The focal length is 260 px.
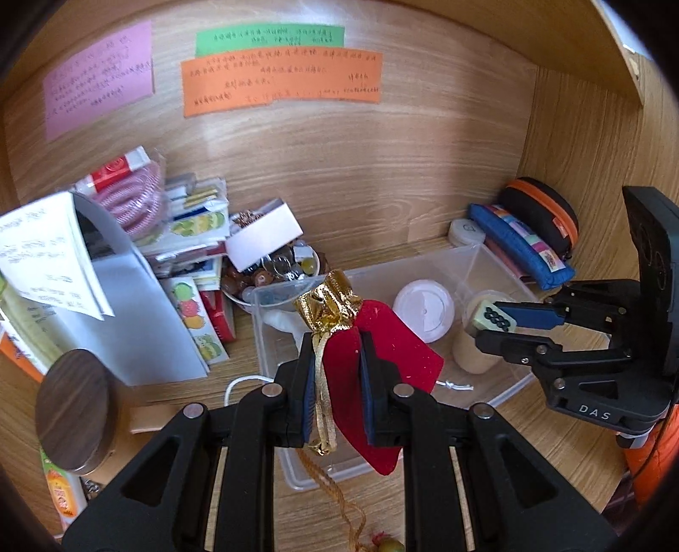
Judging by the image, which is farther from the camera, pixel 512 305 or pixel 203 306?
pixel 203 306

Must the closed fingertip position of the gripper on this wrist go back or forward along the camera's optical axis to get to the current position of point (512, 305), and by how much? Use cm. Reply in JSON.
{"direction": "forward", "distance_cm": 2.6}

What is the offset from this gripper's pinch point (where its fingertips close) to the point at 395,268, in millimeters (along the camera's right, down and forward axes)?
(55, -41, 118)

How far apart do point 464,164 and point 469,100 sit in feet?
0.34

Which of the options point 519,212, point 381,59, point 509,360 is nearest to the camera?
point 509,360

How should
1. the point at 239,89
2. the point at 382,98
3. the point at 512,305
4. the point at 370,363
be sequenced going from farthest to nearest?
the point at 382,98 → the point at 239,89 → the point at 512,305 → the point at 370,363

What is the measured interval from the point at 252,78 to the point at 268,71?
17 millimetres

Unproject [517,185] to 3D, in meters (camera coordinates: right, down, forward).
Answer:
(0.301, -0.151, 0.348)

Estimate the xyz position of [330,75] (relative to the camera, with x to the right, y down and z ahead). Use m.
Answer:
(-0.009, -0.205, 0.212)

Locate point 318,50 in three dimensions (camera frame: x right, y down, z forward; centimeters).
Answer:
(-2.1, -22.2, 18.7)

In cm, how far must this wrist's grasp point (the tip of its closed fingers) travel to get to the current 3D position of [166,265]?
13.6

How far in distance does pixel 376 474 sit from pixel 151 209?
27.1cm

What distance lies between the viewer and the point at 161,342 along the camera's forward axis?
0.607 ft

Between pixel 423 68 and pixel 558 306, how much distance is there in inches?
11.47

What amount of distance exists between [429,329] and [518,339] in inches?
4.21

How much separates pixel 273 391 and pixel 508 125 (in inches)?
19.07

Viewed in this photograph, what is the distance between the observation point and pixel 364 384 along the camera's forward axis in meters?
0.08

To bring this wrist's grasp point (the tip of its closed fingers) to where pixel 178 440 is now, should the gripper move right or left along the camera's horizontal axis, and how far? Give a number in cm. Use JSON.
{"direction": "left", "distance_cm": 4.5}

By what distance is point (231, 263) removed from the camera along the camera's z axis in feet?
0.81

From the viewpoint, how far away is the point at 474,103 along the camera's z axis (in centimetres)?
27.9

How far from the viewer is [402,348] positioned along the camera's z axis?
0.405ft

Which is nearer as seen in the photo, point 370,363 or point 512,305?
point 370,363

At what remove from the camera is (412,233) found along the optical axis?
39.4cm

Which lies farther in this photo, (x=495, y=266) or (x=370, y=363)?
(x=495, y=266)

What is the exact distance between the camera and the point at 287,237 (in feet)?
0.77

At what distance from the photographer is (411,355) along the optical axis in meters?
0.12

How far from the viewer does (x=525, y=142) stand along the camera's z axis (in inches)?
13.60
